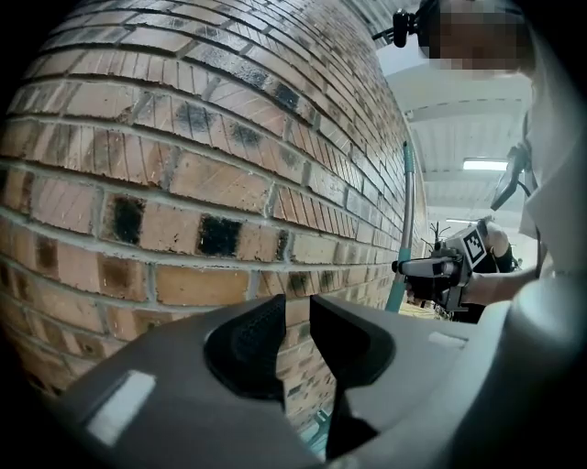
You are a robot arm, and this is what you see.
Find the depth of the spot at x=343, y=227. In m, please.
0.296
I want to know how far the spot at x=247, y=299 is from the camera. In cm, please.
17.3
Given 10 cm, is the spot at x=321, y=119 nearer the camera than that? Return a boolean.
False
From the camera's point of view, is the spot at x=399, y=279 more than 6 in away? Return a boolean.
True
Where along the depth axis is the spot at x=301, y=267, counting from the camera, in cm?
22.9
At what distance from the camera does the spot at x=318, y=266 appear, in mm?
256
